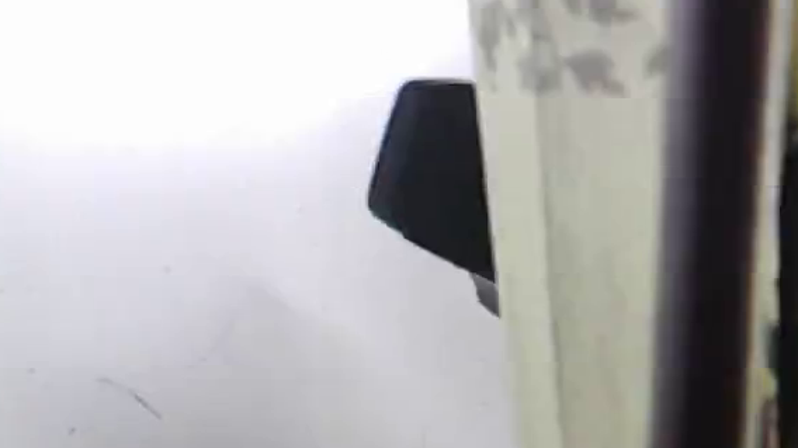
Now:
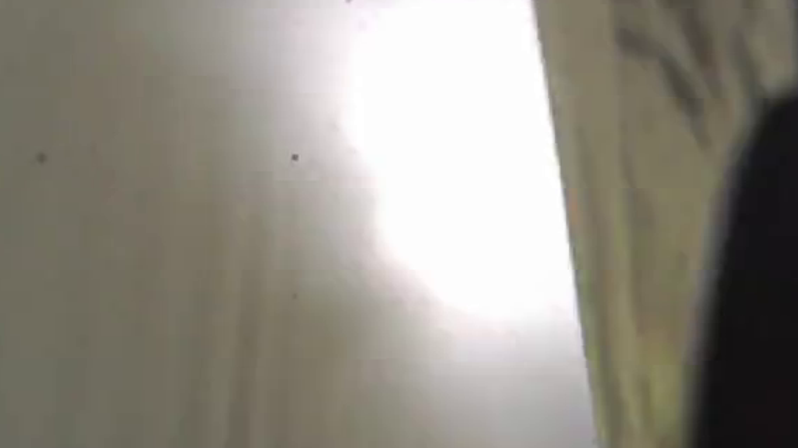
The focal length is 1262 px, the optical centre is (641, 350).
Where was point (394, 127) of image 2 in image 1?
out of view
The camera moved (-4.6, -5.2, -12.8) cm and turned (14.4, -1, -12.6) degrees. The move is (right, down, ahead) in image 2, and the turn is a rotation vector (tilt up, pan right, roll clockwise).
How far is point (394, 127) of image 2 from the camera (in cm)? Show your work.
Same point in image 1: out of view, so can't triangulate
Depth by eye ≈ 37.2 cm
